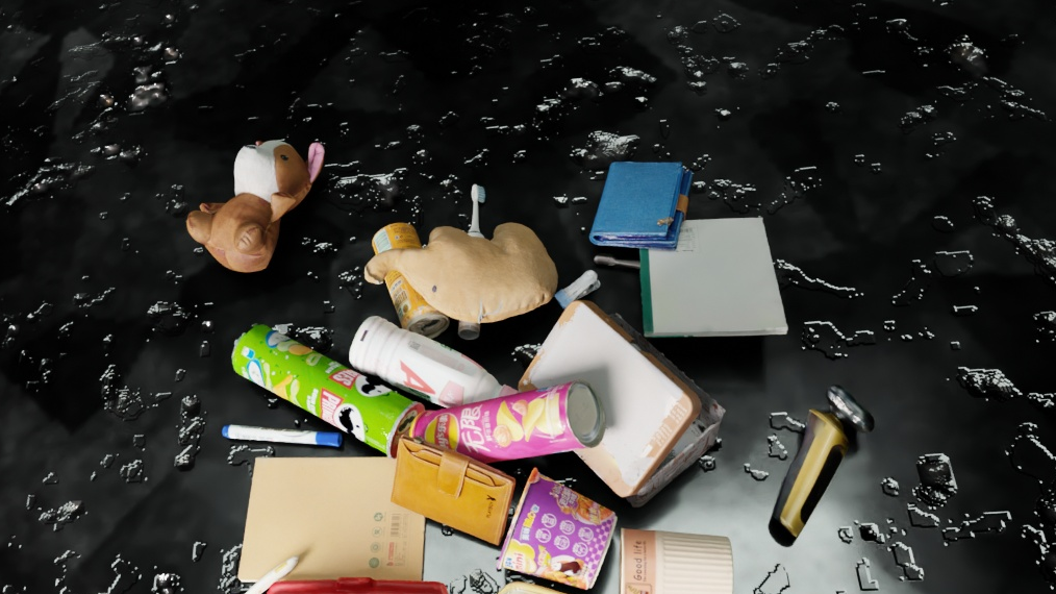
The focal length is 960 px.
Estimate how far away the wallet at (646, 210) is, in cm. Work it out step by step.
Opposite edges: (598, 205), (688, 205)
Physical size across the view ≈ 11.0 cm
Size in the image = 688 - 598 = 90 px
Depth = focal length × physical size / size in the image = 960 × 11.0 / 90 = 117.3 cm
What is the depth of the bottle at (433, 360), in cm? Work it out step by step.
Opposite edges: (361, 323), (516, 391)
Physical size across the view ≈ 19.5 cm
Size in the image = √((516 - 361)² + (391 - 323)²) = 169 px
Depth = focal length × physical size / size in the image = 960 × 19.5 / 169 = 110.8 cm
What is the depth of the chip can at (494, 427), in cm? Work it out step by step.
Opposite edges: (410, 437), (599, 400)
Physical size across the view ≈ 20.3 cm
Size in the image = √((599 - 410)² + (437 - 400)²) = 193 px
Depth = focal length × physical size / size in the image = 960 × 20.3 / 193 = 101.0 cm
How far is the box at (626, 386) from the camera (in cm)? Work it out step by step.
Opposite edges: (546, 337), (690, 465)
Physical size across the view ≈ 20.3 cm
Size in the image = √((690 - 546)² + (465 - 337)²) = 193 px
Depth = focal length × physical size / size in the image = 960 × 20.3 / 193 = 101.0 cm
